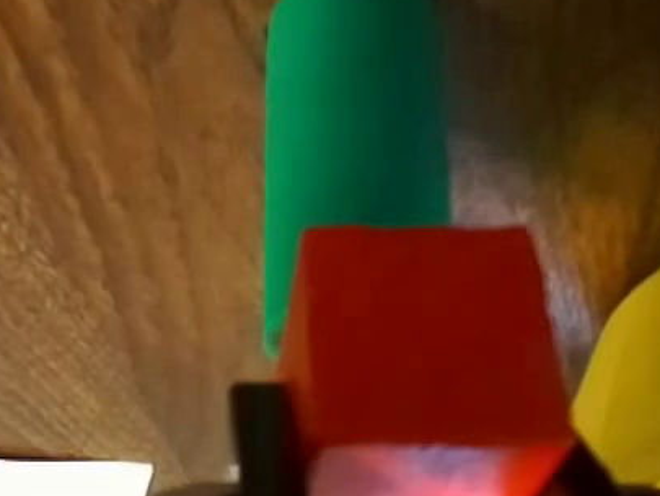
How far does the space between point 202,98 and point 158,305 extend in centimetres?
8.6

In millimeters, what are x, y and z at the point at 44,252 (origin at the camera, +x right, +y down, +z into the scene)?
(-66, 1, 271)

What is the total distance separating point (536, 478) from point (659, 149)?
0.394 ft

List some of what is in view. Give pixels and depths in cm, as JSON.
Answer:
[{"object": "upright green cylindrical block", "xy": [352, 119], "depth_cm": 18.2}, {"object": "small red-orange rectangular block", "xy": [427, 343], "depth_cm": 14.2}]

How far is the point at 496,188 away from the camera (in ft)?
0.84

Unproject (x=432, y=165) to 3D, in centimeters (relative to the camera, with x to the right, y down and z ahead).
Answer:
(1.5, -1.2, 18.4)

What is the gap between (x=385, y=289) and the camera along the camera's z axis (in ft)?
0.48

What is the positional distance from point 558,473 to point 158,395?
0.22 meters

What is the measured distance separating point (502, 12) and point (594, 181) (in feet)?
0.19

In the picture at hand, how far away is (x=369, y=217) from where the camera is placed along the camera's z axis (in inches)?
6.81

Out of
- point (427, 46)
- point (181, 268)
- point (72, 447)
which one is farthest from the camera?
point (72, 447)

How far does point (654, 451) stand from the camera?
226 millimetres

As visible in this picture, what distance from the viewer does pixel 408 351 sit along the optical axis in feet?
0.46

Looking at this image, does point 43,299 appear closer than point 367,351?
No

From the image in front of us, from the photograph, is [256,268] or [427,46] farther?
[256,268]

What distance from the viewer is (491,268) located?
0.489 feet

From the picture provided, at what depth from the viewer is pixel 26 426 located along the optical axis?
364 millimetres

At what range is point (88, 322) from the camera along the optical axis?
0.30 metres
